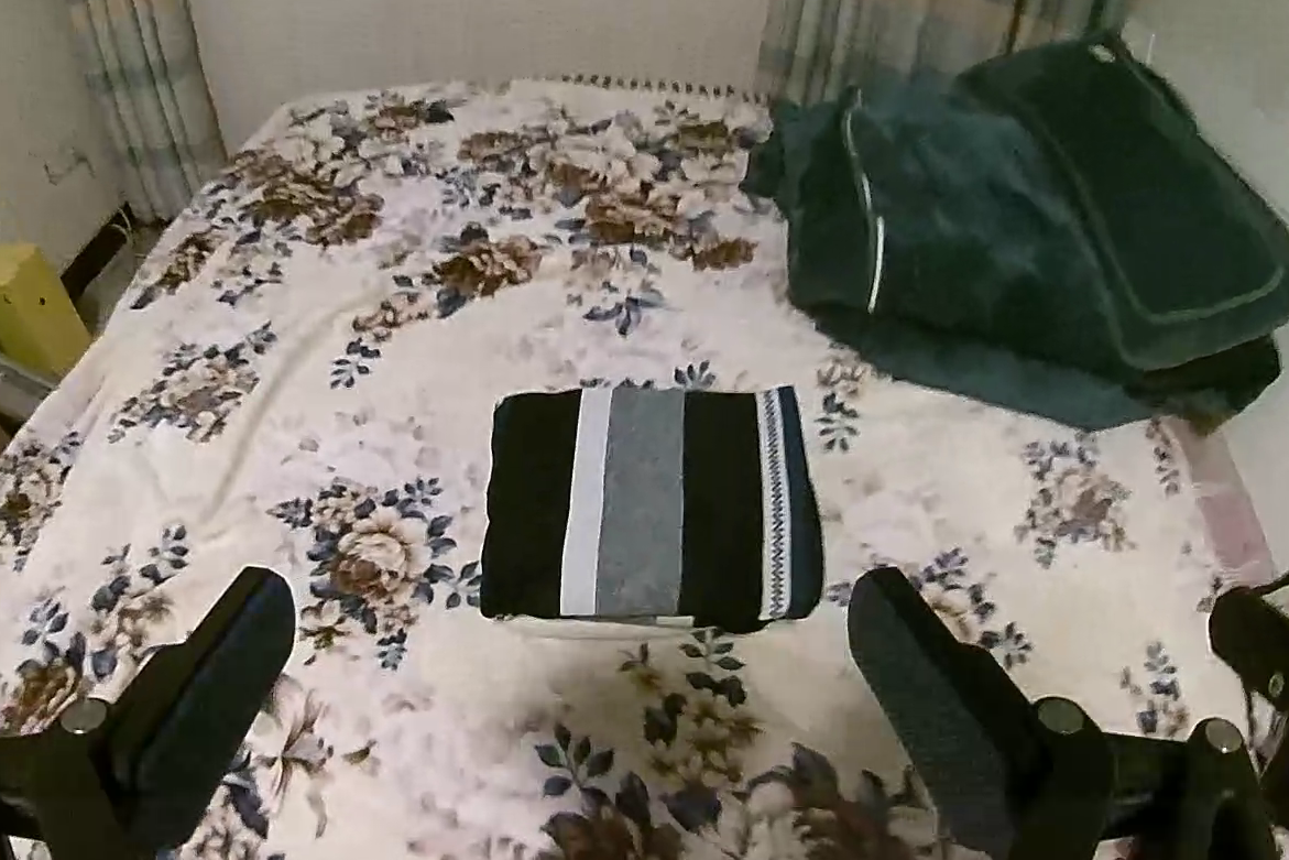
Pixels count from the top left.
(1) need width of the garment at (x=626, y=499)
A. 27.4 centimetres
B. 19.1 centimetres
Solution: A
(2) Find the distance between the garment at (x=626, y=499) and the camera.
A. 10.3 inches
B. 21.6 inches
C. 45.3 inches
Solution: B
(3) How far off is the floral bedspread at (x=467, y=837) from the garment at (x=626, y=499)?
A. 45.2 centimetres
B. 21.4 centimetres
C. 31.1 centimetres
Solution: C
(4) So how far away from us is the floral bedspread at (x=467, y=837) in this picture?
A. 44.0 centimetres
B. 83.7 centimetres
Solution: A
